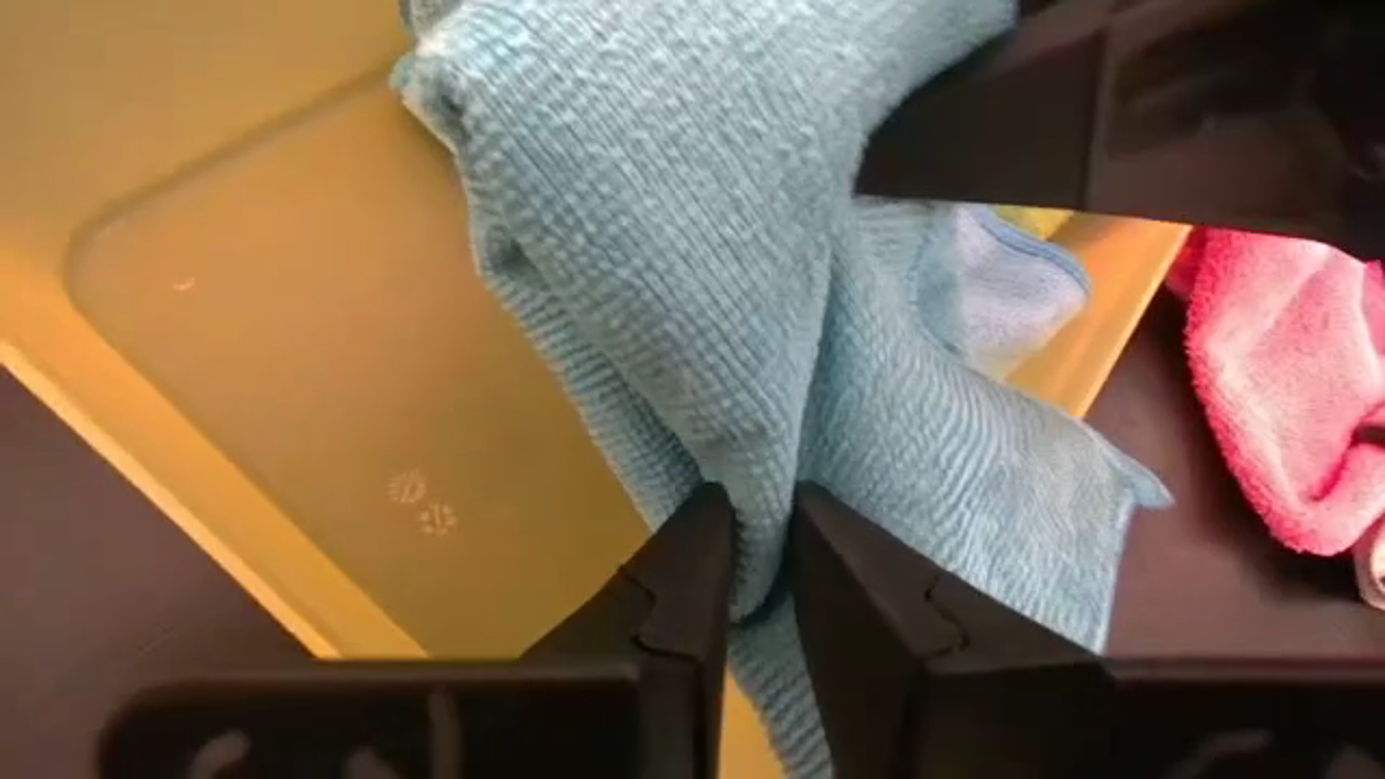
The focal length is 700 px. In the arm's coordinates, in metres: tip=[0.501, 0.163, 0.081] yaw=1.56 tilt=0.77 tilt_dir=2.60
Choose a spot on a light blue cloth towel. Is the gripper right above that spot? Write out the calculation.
Light blue cloth towel: pixel (715, 282)
Where the gripper would land: (604, 555)
Offset right in the image: about -0.017 m (measured in the arm's xy plane; from this camera angle, the point appears right of the landing spot)
Offset up in the image: about 0.030 m
Image right, in the arm's axes = (cos(yaw), sin(yaw)) = (cos(1.56), sin(1.56)) = (0.011, 1.000)
Image up, in the arm's axes = (-sin(yaw), cos(yaw)) = (-1.000, 0.011)
Move = offset right * image right + offset up * image up = -0.017 * (0.011, 1.000) + 0.030 * (-1.000, 0.011) = (-0.030, -0.017) m
Goal = tip + move = (0.501, 0.163) + (-0.030, -0.017) = (0.471, 0.146) m
Distance to move = sqrt((-0.030)^2 + (-0.017)^2) = 0.034 m
Lined up (within 0.02 m)? 0.034 >= 0.02, so no
